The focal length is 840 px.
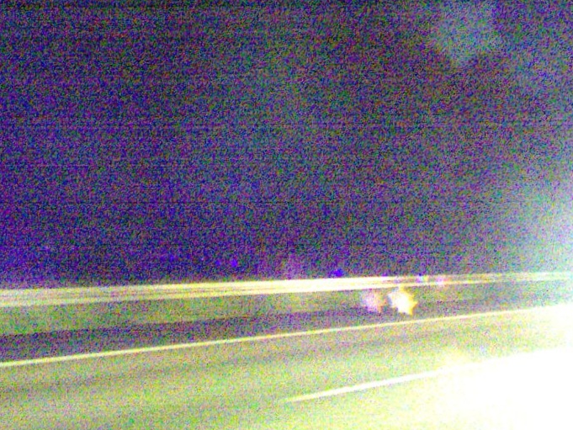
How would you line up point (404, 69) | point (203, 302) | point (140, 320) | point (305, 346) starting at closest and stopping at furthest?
point (305, 346)
point (140, 320)
point (203, 302)
point (404, 69)

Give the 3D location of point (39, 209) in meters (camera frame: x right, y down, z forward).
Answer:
(-6.51, -0.14, 21.51)

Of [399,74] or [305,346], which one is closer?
[305,346]

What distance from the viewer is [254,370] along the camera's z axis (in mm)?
10393

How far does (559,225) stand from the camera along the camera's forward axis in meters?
74.8

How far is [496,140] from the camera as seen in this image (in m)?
41.4

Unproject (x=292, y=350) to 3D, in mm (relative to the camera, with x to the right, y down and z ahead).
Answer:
(67, 1927, 12644)

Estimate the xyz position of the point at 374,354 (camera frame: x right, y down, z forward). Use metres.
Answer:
(1.18, 1.89, 12.16)

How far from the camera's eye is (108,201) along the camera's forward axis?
866 inches

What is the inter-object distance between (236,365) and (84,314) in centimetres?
607

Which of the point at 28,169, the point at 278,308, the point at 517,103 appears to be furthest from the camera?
the point at 517,103

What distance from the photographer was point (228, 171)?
33636mm

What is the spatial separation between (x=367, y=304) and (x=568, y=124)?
22.6 meters

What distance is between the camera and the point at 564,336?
1558 cm

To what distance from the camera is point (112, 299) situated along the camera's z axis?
647 inches

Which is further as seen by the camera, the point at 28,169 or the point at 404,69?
the point at 404,69

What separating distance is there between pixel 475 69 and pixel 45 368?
3624cm

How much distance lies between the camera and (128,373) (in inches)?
385

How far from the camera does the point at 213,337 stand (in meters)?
14.1

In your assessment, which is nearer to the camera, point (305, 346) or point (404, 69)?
point (305, 346)

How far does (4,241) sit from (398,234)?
42181 mm

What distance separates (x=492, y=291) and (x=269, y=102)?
10.3 metres

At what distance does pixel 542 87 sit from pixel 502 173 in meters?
5.92
